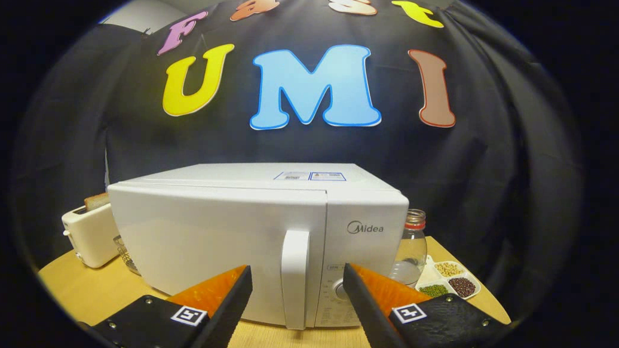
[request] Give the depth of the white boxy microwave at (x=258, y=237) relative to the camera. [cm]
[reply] 15.3 centimeters
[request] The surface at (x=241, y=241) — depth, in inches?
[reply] 6.1 inches
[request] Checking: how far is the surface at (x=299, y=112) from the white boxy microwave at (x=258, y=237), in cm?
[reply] 42.1 centimeters
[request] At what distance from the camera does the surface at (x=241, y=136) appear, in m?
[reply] 0.525 meters
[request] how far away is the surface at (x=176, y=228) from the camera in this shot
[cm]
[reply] 15.7 centimeters
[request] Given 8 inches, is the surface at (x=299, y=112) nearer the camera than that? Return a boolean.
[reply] false
